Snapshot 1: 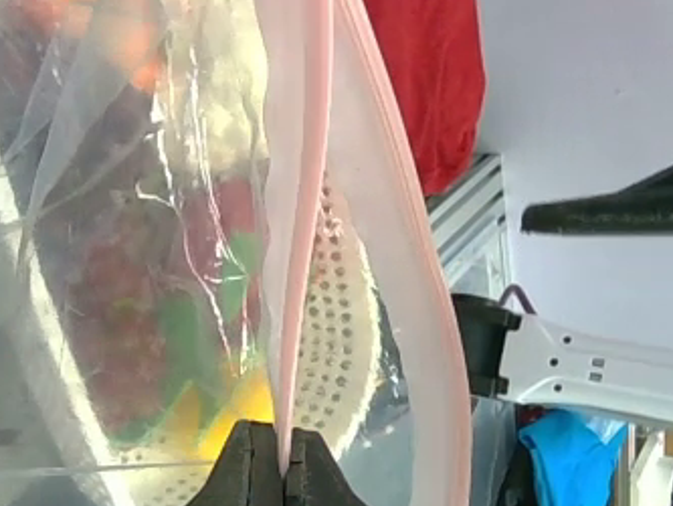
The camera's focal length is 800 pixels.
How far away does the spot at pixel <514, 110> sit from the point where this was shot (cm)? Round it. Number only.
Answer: 87
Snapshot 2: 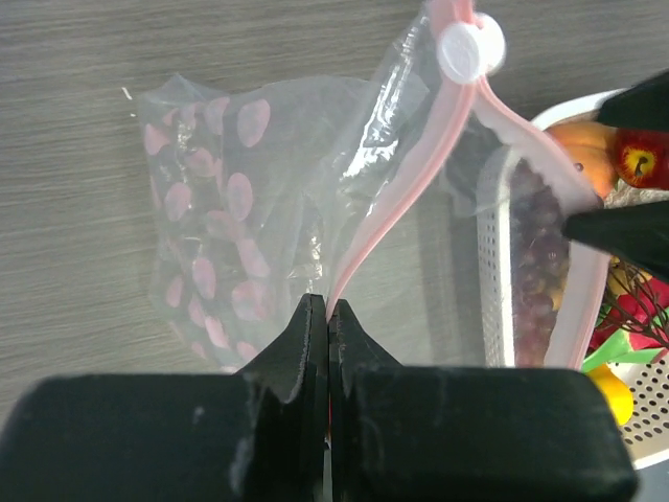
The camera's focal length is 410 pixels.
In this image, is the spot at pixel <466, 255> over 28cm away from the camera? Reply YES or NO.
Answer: YES
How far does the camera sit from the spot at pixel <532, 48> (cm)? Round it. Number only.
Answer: 39
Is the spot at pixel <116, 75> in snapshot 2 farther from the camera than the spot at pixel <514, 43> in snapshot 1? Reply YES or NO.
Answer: NO
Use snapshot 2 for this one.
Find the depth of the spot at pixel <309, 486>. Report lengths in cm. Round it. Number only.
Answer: 8
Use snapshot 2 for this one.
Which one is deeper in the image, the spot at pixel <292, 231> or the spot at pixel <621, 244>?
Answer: spot at pixel <292, 231>
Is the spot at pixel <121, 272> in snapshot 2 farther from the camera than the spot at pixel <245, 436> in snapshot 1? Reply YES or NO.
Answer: YES
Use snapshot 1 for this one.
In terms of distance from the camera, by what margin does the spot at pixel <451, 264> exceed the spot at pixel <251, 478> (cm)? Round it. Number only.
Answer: 73
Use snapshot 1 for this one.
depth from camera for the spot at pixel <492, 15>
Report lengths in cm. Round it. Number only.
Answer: 83
